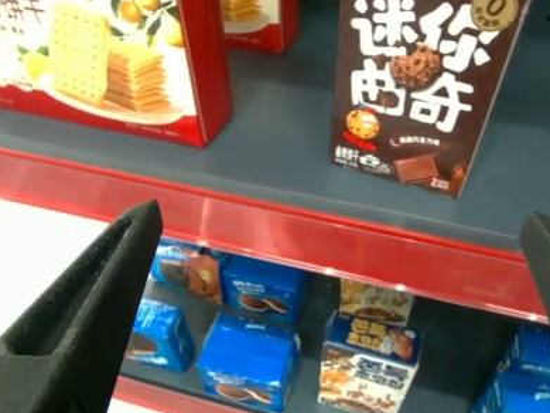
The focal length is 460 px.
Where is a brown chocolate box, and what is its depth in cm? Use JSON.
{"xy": [424, 37], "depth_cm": 22.6}
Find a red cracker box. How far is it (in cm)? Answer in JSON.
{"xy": [101, 57], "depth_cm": 28.1}
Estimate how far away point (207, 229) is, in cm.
30.7
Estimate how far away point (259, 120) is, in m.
0.331
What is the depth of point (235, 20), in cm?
38.3
